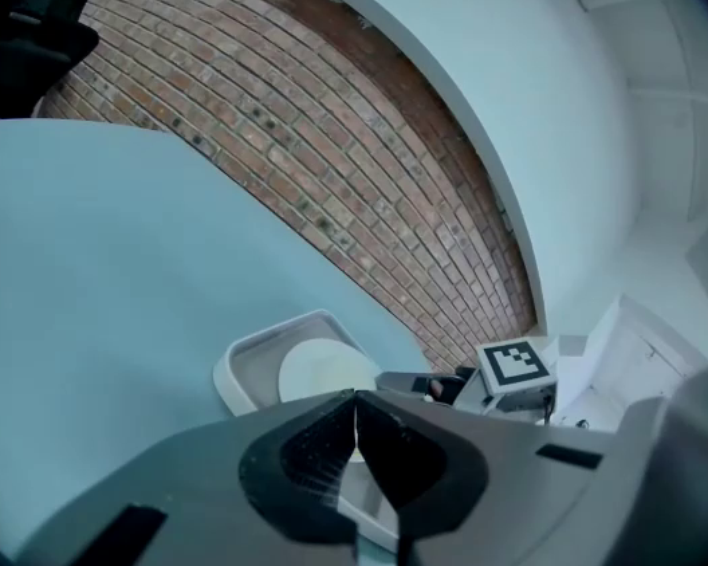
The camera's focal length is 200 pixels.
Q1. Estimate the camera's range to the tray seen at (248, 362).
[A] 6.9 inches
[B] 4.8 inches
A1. [A]

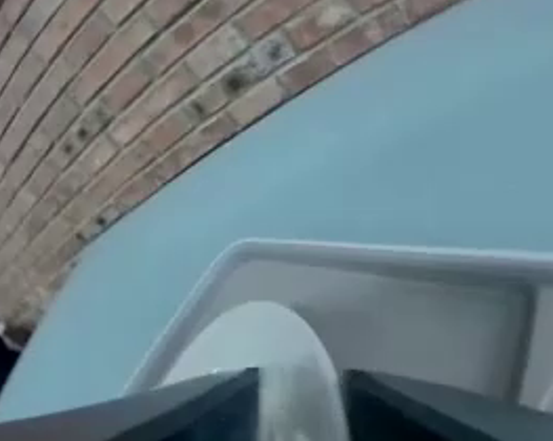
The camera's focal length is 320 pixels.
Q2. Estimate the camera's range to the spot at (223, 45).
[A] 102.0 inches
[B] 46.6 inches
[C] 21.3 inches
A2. [C]

